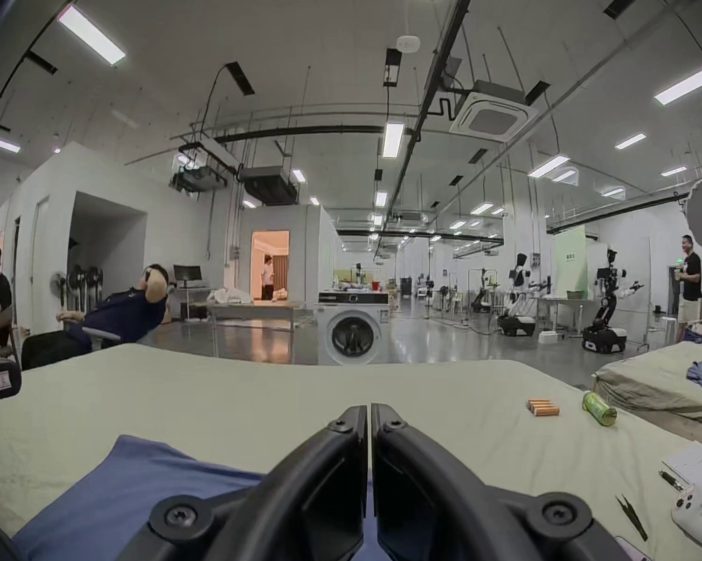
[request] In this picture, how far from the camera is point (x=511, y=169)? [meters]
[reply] 6.180 m
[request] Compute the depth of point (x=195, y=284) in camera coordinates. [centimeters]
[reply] 582.6 cm
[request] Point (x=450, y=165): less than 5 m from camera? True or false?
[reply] False
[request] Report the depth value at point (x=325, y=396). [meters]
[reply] 0.750 m
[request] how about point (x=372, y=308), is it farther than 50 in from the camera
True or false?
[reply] True
